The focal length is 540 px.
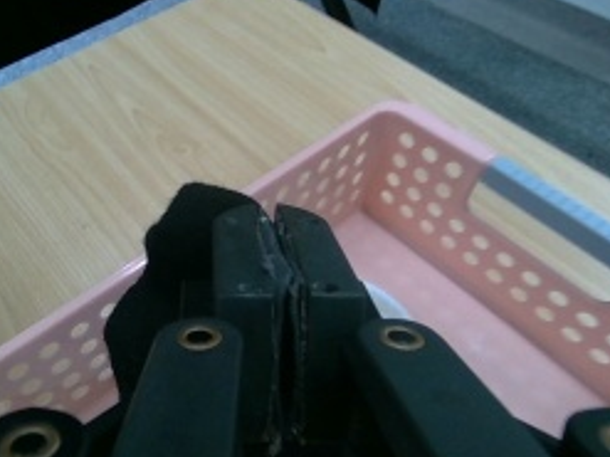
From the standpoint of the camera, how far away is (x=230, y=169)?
1.233ft

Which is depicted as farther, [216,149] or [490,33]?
[490,33]

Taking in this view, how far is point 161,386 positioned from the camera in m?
0.06

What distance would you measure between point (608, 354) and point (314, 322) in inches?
9.90

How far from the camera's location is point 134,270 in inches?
8.96

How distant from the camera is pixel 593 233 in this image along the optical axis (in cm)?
25.8

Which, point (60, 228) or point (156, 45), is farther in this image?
point (156, 45)

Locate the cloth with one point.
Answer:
(174,258)

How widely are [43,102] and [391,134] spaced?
0.923 ft

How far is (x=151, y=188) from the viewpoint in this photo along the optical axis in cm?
36.0

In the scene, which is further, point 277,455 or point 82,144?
point 82,144

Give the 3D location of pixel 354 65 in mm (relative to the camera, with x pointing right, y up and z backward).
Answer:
(39, 135, -453)

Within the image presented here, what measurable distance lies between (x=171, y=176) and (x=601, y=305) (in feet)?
0.84

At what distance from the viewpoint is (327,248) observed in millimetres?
92

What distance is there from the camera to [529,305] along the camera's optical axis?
302 millimetres

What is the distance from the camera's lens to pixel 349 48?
1.538ft

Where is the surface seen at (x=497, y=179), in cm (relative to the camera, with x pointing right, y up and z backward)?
(9.2, 2.4, -28.0)

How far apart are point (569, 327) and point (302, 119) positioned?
0.727ft
